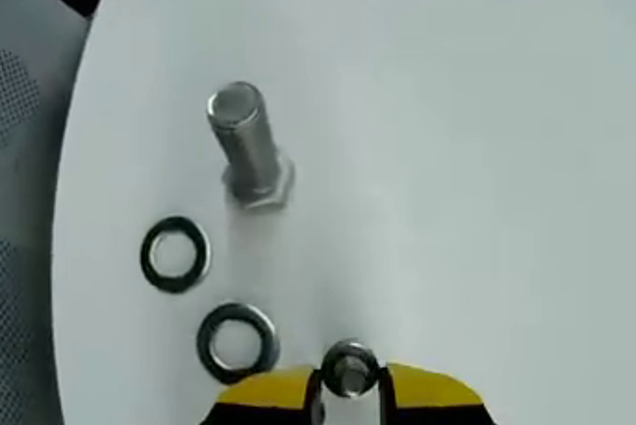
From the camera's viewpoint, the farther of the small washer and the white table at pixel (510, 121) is the white table.
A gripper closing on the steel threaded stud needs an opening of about two centimetres.
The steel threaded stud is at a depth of thirteen centimetres.
